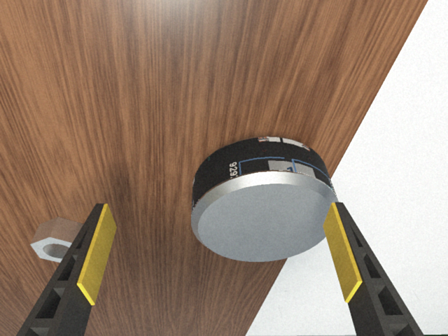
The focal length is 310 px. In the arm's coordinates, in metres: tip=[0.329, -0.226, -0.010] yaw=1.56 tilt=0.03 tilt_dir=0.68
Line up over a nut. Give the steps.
Nut: pixel (54, 234)
Where the gripper would land: (219, 188)
Error right in the image ~ -0.111 m
Error up in the image ~ -0.065 m
Image right, in the arm's axes = (cos(yaw), sin(yaw)) = (cos(1.56), sin(1.56)) = (0.011, 1.000)
Image up, in the arm's axes = (-sin(yaw), cos(yaw)) = (-1.000, 0.011)
Move = error right * image right + error up * image up = -0.111 * (0.011, 1.000) + (-0.065) * (-1.000, 0.011) = (0.064, -0.112) m
New position = tip + move = (0.329, -0.226) + (0.064, -0.112) = (0.393, -0.338) m
Distance to move = sqrt(0.064**2 + (-0.112)**2) = 0.129 m
Already lined up (within 0.02 m)? 0.129 >= 0.02, so no
